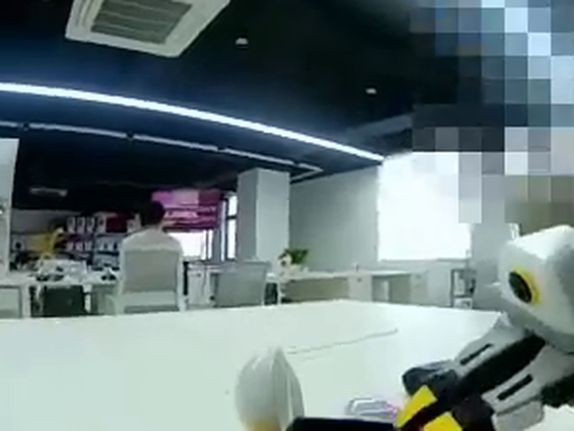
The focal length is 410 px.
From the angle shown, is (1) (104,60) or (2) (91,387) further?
(1) (104,60)

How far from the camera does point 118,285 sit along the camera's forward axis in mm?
2535

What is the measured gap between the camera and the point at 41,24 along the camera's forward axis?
2311 mm

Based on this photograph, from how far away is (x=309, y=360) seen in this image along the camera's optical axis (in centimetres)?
57.5

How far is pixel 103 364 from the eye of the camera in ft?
1.713

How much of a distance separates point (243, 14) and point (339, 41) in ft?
2.680

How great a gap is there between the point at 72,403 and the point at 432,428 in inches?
14.11

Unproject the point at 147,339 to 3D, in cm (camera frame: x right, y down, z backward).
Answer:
(-27.2, 22.9, -71.8)

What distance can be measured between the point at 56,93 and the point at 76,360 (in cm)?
365.7

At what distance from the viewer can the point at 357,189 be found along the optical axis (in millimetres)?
5519

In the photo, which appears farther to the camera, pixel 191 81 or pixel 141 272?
pixel 191 81

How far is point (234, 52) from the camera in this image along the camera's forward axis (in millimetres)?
3150

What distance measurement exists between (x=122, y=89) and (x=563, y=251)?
4.028 meters

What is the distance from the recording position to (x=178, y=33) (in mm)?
2569

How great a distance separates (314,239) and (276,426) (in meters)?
5.717

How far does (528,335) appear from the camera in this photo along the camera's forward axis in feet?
0.765

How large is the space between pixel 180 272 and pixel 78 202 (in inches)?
150.33

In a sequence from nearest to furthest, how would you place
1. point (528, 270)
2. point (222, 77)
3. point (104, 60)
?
1. point (528, 270)
2. point (104, 60)
3. point (222, 77)

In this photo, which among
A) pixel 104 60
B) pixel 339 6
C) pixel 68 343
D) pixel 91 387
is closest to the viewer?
pixel 91 387

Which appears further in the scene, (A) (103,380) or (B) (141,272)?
(B) (141,272)

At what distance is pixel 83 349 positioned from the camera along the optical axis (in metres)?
0.605

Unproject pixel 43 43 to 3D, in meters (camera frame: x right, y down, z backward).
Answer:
(-1.937, -1.376, -2.554)

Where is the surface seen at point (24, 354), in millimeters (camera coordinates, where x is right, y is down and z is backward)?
(-435, 208, -528)
